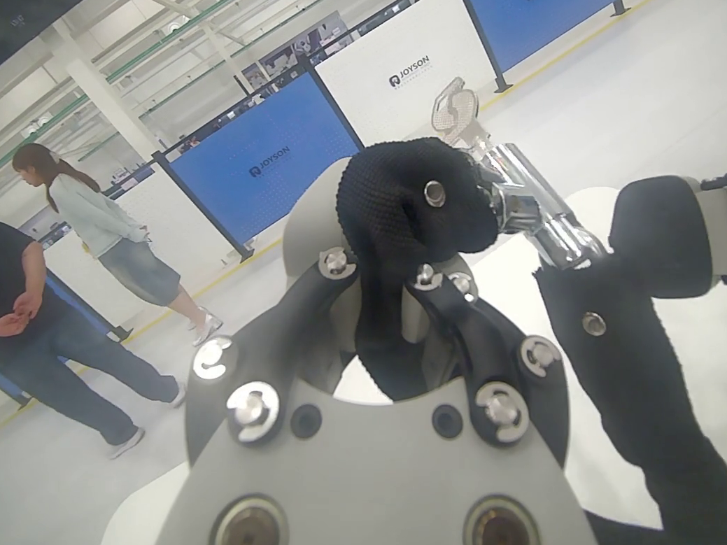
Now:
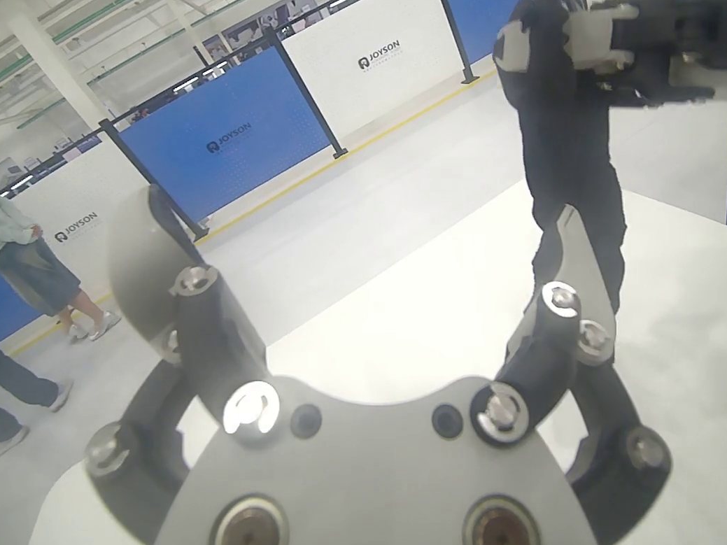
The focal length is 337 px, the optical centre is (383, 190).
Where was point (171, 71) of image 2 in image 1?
[215, 99]
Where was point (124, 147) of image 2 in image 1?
[174, 176]
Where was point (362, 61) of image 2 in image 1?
[393, 79]
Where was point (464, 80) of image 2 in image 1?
[497, 89]
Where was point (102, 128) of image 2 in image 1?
[154, 159]
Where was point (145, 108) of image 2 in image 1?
[193, 138]
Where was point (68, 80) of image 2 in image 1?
[122, 115]
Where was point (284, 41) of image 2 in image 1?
[317, 66]
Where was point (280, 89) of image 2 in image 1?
[316, 112]
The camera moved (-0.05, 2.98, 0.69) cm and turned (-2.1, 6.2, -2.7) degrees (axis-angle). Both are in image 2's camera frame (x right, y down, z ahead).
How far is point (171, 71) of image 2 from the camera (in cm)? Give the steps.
Same point in image 1: (215, 99)
Lens distortion: small
Without the rotation = (215, 99) rotated by (2.1, -6.2, 2.7) degrees = (170, 70)
Shift in x = 170 - 171 = -1 px, too small to triangulate
Depth by eye ≈ 463.9 cm
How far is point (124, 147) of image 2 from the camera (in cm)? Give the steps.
Same point in image 1: (174, 176)
Lens distortion: too large to triangulate
Depth by eye ≈ 258.7 cm
